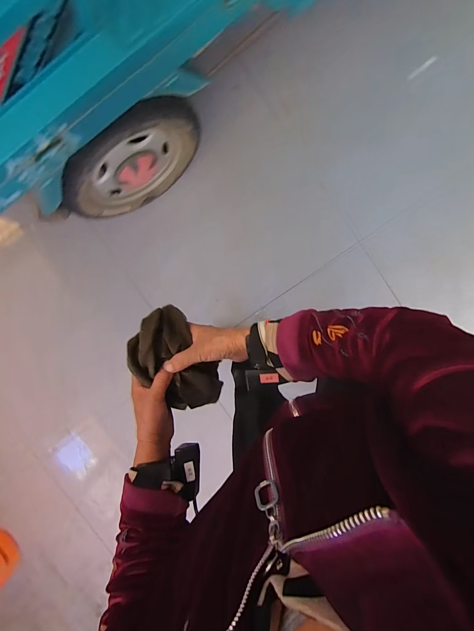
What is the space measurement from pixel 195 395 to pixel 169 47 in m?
0.694

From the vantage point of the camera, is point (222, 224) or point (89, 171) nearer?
point (89, 171)

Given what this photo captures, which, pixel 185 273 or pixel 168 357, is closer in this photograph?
pixel 168 357

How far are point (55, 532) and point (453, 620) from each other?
185.8cm

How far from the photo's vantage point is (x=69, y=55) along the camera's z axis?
51.5cm

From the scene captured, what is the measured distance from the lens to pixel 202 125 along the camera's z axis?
1059 mm

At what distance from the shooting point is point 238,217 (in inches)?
47.99

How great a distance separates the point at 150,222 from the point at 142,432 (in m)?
0.968

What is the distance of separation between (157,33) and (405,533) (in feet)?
2.616

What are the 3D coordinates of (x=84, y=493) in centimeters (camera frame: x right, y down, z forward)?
(-73.7, 86.3, 146.5)

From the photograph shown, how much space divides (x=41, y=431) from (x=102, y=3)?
1575mm

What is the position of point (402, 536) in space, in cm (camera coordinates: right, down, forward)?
(5.8, 7.7, 10.6)

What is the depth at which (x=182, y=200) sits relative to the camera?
117.9 centimetres

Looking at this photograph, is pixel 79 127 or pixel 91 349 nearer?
pixel 79 127

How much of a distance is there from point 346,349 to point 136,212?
3.532ft

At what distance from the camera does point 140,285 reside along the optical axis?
1.235 meters

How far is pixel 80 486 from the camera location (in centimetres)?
144.9

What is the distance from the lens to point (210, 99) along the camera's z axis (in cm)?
104.3

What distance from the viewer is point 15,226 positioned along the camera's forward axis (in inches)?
57.02

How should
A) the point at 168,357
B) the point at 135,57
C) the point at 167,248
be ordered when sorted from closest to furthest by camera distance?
1. the point at 168,357
2. the point at 135,57
3. the point at 167,248

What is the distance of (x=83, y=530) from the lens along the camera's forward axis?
1.474 m

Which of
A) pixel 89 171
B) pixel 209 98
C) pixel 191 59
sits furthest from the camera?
pixel 209 98

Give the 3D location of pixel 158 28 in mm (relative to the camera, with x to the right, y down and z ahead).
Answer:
(-146, -538, 567)
